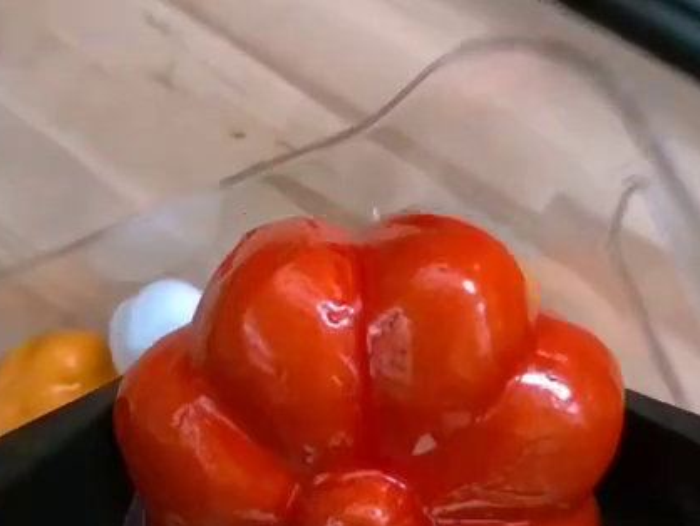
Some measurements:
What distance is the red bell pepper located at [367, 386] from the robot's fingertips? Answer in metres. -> The straight-line distance between the gripper tips and the red bell pepper located at [367, 386] is 0.041 m.
